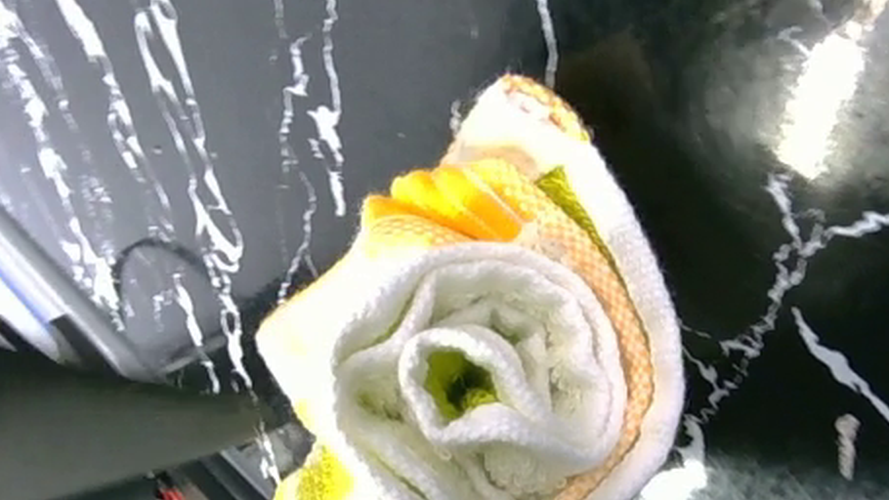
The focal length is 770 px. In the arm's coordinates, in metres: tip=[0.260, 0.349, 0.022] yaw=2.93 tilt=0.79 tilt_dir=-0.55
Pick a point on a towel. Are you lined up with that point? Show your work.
Towel: pixel (481, 366)
Spot straight below the gripper: (559, 422)
Gap right in the image ≈ 0.016 m (measured in the arm's xy plane; from this camera angle, the point appears left of the landing spot)
Gap up in the image ≈ 0.041 m
Image right, in the arm's axes = (cos(yaw), sin(yaw)) = (cos(2.93), sin(2.93)) = (-0.978, 0.210)
Image up, in the arm's axes = (-sin(yaw), cos(yaw)) = (-0.210, -0.978)
Move = gap right · image right + gap up · image up = 0.016 · (-0.978, 0.210) + 0.041 · (-0.210, -0.978) = (-0.024, -0.037) m
Goal = tip + move = (0.260, 0.349) + (-0.024, -0.037) = (0.236, 0.312) m
Distance to move = √((-0.024)² + (-0.037)²) = 0.044 m
Lined up (within 0.02 m)? 0.044 ≥ 0.02, so no
